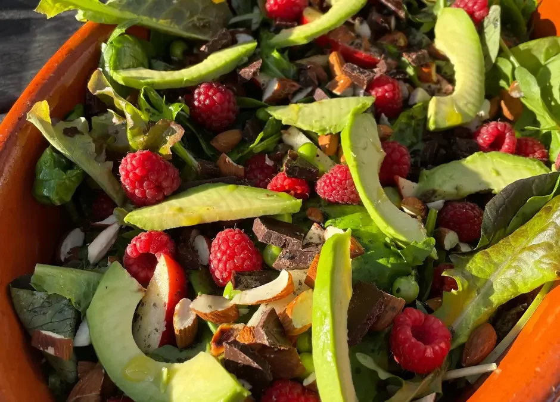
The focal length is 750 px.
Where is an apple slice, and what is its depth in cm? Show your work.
Position in the image: (159, 305)
Endpoints: (145, 352), (173, 259)
Apparent size = sqrt((173 - 145)^2 + (352 - 259)^2) = 97 px
Physical size: about 3.6 cm
Distance = focal length * physical size / apparent size = 750 * 3.6 / 97 = 27.8 cm
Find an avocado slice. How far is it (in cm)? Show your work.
Position in the image: (212, 206)
Endpoints: (124, 217), (299, 199)
Apparent size = sqrt((299 - 124)^2 + (217 - 199)^2) = 176 px
Physical size: about 6.9 cm
Distance = focal length * physical size / apparent size = 750 * 6.9 / 176 = 29.4 cm
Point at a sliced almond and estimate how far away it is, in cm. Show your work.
Position in the image: (267, 291)
Endpoints: (233, 304), (293, 281)
Apparent size = sqrt((293 - 233)^2 + (304 - 281)^2) = 64 px
Physical size: about 2.3 cm
Distance = focal length * physical size / apparent size = 750 * 2.3 / 64 = 27.0 cm
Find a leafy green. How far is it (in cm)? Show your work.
Position in the image: (77, 147)
Endpoints: (34, 105), (124, 200)
Apparent size = sqrt((124 - 34)^2 + (200 - 105)^2) = 131 px
Physical size: about 5.3 cm
Distance = focal length * physical size / apparent size = 750 * 5.3 / 131 = 30.3 cm
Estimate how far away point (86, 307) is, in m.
0.281
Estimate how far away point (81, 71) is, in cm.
32.0
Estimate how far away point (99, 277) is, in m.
0.288
